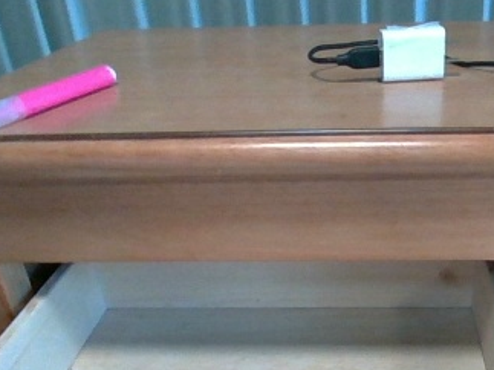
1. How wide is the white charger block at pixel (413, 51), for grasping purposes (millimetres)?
46mm.
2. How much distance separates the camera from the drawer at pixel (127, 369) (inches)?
19.2in.
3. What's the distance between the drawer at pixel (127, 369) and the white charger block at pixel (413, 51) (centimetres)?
33.1cm.
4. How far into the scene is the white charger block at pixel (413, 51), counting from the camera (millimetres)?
442mm.
